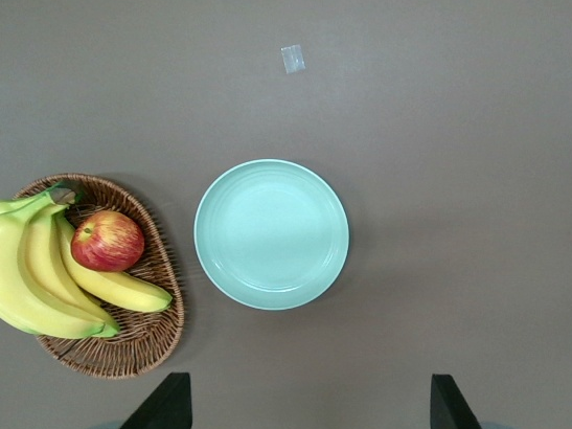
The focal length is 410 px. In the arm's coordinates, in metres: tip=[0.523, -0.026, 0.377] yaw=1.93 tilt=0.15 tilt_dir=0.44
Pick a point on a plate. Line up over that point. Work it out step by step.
Plate: pixel (270, 232)
Going straight down, the gripper lands at: (326, 210)
Gap right in the picture ~ -0.075 m
Gap up in the picture ~ -0.029 m
Picture right, in the arm's axes = (cos(yaw), sin(yaw)) = (cos(1.93), sin(1.93)) = (-0.352, 0.936)
Picture up, in the arm's axes = (-sin(yaw), cos(yaw)) = (-0.936, -0.352)
Move = gap right * picture right + gap up * picture up = -0.075 * (-0.352, 0.936) + (-0.029) * (-0.936, -0.352) = (0.054, -0.060) m
Goal = tip + move = (0.523, -0.026) + (0.054, -0.060) = (0.577, -0.086) m
Length of the move = sqrt(0.054**2 + (-0.060)**2) = 0.081 m
Lined up before moving (within 0.02 m)? 0.081 >= 0.02, so no
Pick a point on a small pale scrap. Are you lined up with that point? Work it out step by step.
Small pale scrap: pixel (294, 62)
Going straight down, the gripper lands at: (326, 210)
Gap right in the picture ~ -0.034 m
Gap up in the picture ~ 0.184 m
Picture right, in the arm's axes = (cos(yaw), sin(yaw)) = (cos(1.93), sin(1.93)) = (-0.352, 0.936)
Picture up, in the arm's axes = (-sin(yaw), cos(yaw)) = (-0.936, -0.352)
Move = gap right * picture right + gap up * picture up = -0.034 * (-0.352, 0.936) + 0.184 * (-0.936, -0.352) = (-0.160, -0.097) m
Goal = tip + move = (0.523, -0.026) + (-0.160, -0.097) = (0.363, -0.123) m
Length of the move = sqrt((-0.160)**2 + (-0.097)**2) = 0.187 m
Lined up (within 0.02 m)? 0.187 >= 0.02, so no
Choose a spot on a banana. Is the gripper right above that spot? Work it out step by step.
Banana: pixel (127, 292)
Going straight down, the gripper lands at: (326, 210)
Gap right in the picture ~ -0.252 m
Gap up in the picture ~ -0.090 m
Picture right, in the arm's axes = (cos(yaw), sin(yaw)) = (cos(1.93), sin(1.93)) = (-0.352, 0.936)
Picture up, in the arm's axes = (-sin(yaw), cos(yaw)) = (-0.936, -0.352)
Move = gap right * picture right + gap up * picture up = -0.252 * (-0.352, 0.936) + (-0.090) * (-0.936, -0.352) = (0.173, -0.204) m
Goal = tip + move = (0.523, -0.026) + (0.173, -0.204) = (0.696, -0.230) m
Length of the move = sqrt(0.173**2 + (-0.204)**2) = 0.267 m
Lined up (within 0.02 m)? 0.267 >= 0.02, so no
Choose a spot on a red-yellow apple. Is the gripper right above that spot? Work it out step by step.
Red-yellow apple: pixel (108, 243)
Going straight down, the gripper lands at: (326, 210)
Gap right in the picture ~ -0.252 m
Gap up in the picture ~ -0.019 m
Picture right, in the arm's axes = (cos(yaw), sin(yaw)) = (cos(1.93), sin(1.93)) = (-0.352, 0.936)
Picture up, in the arm's axes = (-sin(yaw), cos(yaw)) = (-0.936, -0.352)
Move = gap right * picture right + gap up * picture up = -0.252 * (-0.352, 0.936) + (-0.019) * (-0.936, -0.352) = (0.106, -0.229) m
Goal = tip + move = (0.523, -0.026) + (0.106, -0.229) = (0.629, -0.255) m
Length of the move = sqrt(0.106**2 + (-0.229)**2) = 0.252 m
Lined up (within 0.02 m)? 0.252 >= 0.02, so no
